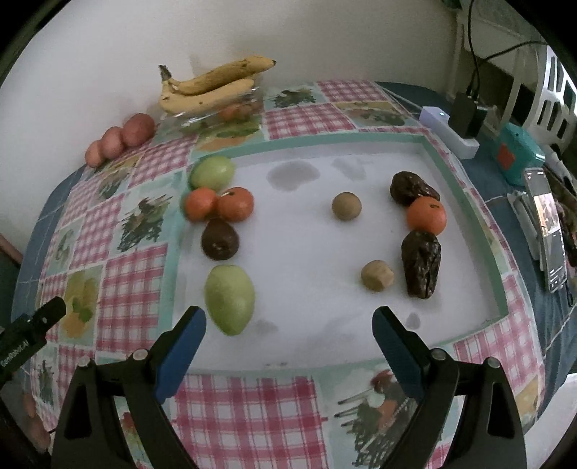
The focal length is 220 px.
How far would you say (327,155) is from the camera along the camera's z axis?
0.253 metres

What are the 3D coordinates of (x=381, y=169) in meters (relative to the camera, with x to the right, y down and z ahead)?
(0.111, -0.093, 0.234)

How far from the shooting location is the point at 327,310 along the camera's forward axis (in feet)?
0.556

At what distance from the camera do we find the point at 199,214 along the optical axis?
8.13 inches

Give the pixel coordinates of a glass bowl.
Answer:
[213,115]

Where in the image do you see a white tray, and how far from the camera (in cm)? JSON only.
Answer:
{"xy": [306, 240], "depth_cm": 20.1}

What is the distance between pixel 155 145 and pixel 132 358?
44.0 cm

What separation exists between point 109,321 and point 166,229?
0.135 m

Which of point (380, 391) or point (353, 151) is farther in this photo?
point (353, 151)

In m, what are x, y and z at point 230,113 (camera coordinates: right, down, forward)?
(-0.099, -0.231, 0.323)

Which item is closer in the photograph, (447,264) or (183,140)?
(447,264)

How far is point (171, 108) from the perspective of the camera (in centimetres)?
27.9

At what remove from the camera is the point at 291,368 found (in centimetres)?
15.2

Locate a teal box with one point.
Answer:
[516, 153]

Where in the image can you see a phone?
(550,231)

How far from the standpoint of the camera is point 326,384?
0.470ft

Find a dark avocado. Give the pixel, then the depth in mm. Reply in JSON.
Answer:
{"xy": [220, 239], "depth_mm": 182}

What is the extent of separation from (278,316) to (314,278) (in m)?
0.043

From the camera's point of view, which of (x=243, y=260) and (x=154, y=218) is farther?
(x=154, y=218)

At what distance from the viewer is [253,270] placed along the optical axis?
193 millimetres

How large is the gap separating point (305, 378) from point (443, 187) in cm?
24.6

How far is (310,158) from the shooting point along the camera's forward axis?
255 mm
